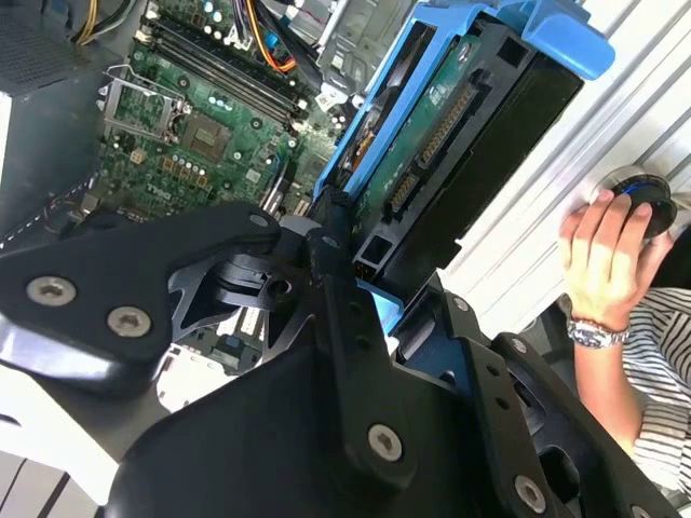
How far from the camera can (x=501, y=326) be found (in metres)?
0.565

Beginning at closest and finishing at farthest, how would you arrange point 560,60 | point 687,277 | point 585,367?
point 560,60 < point 585,367 < point 687,277

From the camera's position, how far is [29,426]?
0.213 ft

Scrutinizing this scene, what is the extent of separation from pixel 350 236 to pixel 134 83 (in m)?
0.346

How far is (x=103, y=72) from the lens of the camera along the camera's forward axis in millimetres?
368

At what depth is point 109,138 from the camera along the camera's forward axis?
1.399 feet

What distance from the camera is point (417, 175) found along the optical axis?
0.115m

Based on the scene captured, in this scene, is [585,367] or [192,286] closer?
[192,286]

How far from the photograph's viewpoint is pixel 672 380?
75.4 cm

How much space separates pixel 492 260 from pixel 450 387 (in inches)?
17.58

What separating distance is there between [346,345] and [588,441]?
0.058 m

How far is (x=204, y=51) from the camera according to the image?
14.72 inches

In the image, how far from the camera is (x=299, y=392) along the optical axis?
7.4 centimetres

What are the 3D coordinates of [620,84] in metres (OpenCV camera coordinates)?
(0.260, -0.162, 0.398)

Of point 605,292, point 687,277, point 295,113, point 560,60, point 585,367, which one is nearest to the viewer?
point 560,60

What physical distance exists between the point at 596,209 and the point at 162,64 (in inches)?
17.38

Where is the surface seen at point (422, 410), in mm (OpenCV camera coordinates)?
(15, 29, 81)

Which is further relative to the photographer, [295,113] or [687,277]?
[687,277]

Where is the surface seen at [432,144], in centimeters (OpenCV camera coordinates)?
(2.3, -2.9, 11.1)

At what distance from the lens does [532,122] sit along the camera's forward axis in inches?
4.07

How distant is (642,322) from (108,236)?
0.873 metres

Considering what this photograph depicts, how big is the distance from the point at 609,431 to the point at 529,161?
449mm

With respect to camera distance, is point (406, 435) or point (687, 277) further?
point (687, 277)
